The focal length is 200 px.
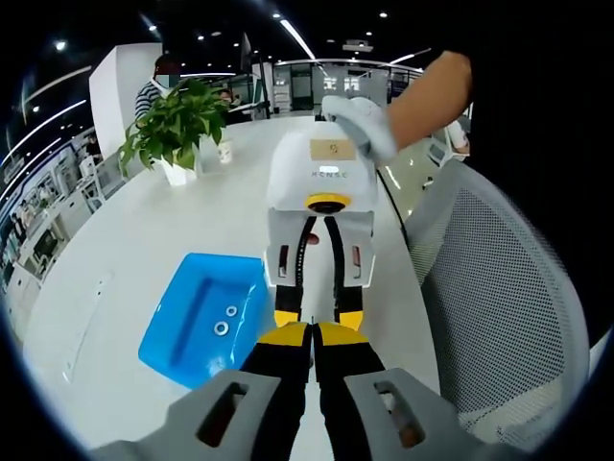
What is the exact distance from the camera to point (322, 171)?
103mm

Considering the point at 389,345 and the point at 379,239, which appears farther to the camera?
the point at 379,239

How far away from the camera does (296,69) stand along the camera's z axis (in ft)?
14.56

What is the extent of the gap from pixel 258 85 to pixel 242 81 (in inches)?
174.80

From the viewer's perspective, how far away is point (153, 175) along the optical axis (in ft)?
2.36

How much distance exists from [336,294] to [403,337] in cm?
12.0

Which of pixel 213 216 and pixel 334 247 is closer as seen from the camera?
pixel 334 247

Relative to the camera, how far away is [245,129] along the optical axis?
1.24 m

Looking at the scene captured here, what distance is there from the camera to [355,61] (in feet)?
13.59

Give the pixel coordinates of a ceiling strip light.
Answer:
[295,35]

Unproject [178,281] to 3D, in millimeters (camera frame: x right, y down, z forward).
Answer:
(-174, 66, 221)

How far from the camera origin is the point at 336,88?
186.43 inches

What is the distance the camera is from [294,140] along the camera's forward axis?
0.11m

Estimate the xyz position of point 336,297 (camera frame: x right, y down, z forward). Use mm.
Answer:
(21, 55, 164)

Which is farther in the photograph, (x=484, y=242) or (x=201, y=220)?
(x=201, y=220)

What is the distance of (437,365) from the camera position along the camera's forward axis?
0.614 ft

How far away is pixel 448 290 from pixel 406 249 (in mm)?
103

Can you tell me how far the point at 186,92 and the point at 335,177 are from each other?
629 millimetres
